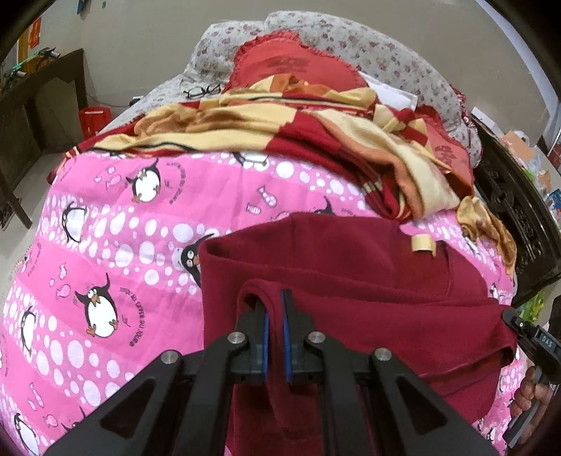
**Question:** Which sits further from the lens, the spot at pixel (198, 203) or the spot at pixel (262, 275)?
**Answer:** The spot at pixel (198, 203)

**Question:** Depth reading at the spot at pixel (210, 229)? Roughly is fine.
**Answer:** 0.18 meters

**Question:** closer to camera: the spot at pixel (111, 124) or the spot at pixel (120, 324)?
**Answer:** The spot at pixel (120, 324)

